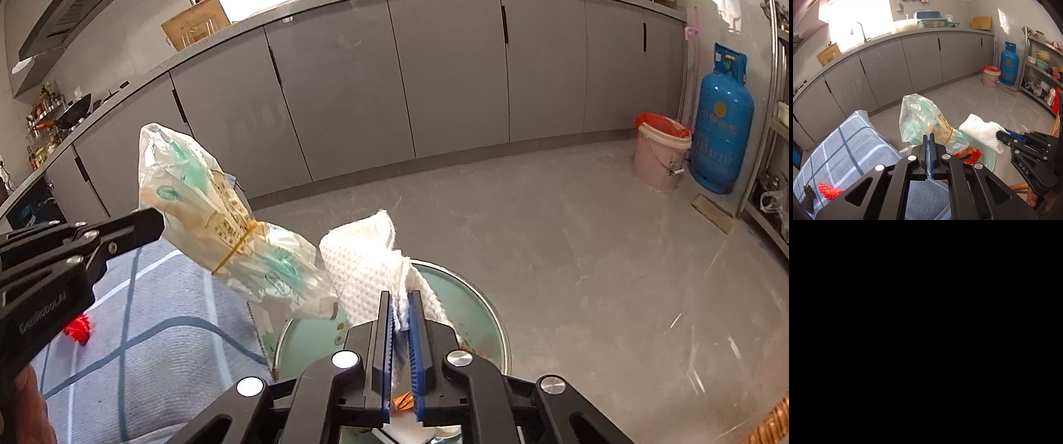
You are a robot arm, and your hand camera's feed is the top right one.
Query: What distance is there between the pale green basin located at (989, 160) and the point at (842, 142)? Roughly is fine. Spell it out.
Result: forty-seven centimetres
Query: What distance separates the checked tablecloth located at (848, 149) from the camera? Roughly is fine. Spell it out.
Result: twenty-two centimetres
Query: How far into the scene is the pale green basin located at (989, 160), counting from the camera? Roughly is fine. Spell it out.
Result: twenty-six centimetres
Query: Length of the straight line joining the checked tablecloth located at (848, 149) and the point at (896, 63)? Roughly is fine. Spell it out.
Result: ninety centimetres
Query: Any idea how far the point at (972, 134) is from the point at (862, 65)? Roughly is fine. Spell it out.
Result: one hundred centimetres
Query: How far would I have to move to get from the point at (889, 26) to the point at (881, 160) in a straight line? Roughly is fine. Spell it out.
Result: one hundred sixty centimetres
